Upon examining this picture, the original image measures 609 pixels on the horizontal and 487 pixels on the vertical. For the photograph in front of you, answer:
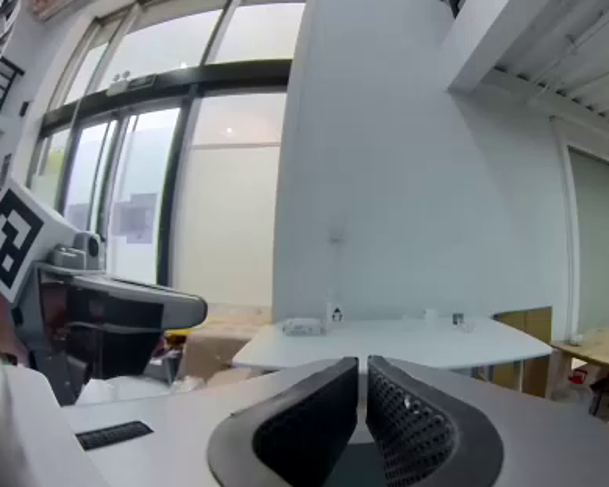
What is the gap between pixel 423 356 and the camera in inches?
27.08

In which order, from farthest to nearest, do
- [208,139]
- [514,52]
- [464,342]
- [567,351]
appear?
[208,139] > [514,52] > [567,351] > [464,342]

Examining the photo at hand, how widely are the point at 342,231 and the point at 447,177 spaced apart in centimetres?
79.3

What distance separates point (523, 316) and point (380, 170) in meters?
1.44

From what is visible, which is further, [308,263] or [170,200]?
[170,200]

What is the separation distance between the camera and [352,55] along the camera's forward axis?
1484 mm

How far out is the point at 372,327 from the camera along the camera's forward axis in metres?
1.10

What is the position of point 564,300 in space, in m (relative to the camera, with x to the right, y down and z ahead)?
(1.953, 0.458, 1.091)

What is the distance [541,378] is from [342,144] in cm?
222.5

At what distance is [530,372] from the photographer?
41.41 inches

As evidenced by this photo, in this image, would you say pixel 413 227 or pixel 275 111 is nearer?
pixel 413 227

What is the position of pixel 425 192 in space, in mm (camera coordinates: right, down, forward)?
(757, -329, 1336)

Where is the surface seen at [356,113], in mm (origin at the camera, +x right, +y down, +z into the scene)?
(324, -887, 1441)

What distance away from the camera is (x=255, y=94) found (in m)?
1.97

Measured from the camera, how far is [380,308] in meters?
1.32

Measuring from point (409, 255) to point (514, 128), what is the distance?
1386 millimetres

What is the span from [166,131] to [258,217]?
1294 mm

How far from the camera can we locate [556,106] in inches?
43.83

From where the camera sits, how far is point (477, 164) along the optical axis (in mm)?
1292

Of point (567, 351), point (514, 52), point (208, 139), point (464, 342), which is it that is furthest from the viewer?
point (208, 139)

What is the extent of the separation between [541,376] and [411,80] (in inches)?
96.04

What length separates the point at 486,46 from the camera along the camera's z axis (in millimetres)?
884

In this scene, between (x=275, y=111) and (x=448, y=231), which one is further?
(x=275, y=111)
